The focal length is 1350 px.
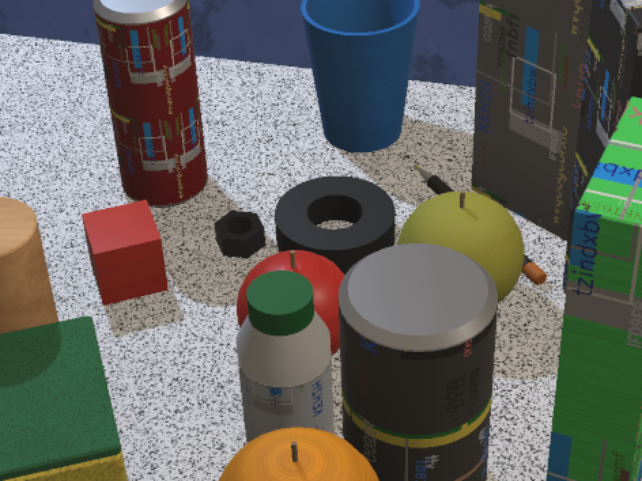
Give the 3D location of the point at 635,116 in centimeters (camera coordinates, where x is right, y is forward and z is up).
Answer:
(12.9, 56.0, 5.1)

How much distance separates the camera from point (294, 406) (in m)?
0.621

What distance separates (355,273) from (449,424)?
2.93 inches

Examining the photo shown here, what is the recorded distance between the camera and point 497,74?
0.749m

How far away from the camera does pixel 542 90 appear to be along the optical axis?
72.9 cm

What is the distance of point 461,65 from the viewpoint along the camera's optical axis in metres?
1.125

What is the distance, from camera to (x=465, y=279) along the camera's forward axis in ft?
1.858

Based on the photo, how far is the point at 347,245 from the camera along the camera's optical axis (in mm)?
748

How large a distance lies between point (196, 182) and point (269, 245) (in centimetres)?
6.5

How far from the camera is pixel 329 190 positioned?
786mm

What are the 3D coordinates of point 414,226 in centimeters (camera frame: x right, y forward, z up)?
(4.8, 70.6, 0.7)

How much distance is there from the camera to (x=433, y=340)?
54.1 cm

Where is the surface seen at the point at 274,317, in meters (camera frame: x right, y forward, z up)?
(-0.021, 0.595, -0.034)

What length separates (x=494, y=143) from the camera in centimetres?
77.7
